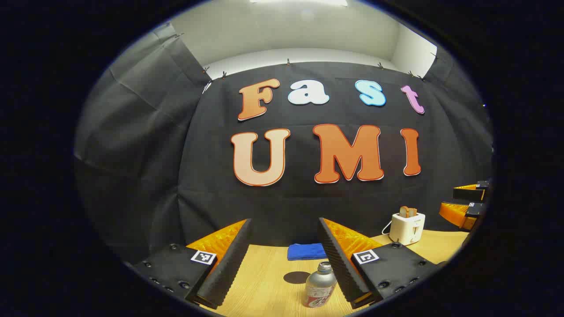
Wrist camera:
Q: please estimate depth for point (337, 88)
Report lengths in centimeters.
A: 62.3 centimeters
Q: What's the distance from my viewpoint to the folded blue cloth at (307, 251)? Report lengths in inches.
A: 15.9 inches
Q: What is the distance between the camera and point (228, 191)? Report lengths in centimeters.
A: 57.9 centimeters
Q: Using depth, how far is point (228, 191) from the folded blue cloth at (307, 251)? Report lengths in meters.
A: 0.430 meters
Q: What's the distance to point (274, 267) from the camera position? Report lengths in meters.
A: 0.351 meters
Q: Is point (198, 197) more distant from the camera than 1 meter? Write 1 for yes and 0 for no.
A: 0
